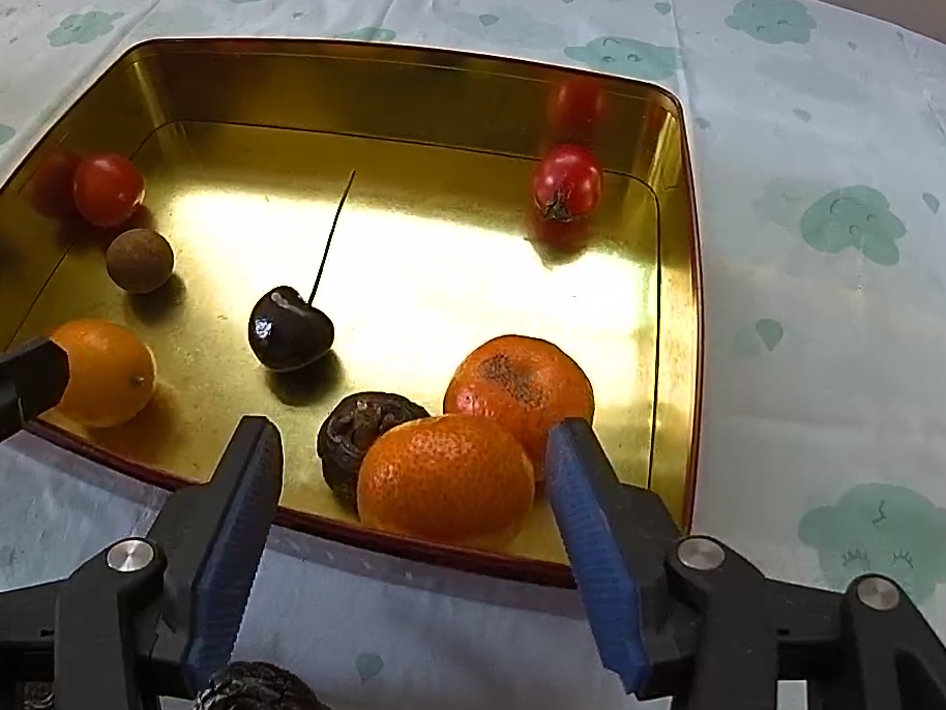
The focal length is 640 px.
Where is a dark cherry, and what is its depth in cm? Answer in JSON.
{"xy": [292, 330], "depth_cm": 19.3}
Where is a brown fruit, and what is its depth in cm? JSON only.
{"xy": [137, 260], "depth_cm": 21.7}
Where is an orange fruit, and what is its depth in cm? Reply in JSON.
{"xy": [114, 372], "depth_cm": 17.7}
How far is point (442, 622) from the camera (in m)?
0.15
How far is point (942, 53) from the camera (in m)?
0.33
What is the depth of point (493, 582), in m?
0.16
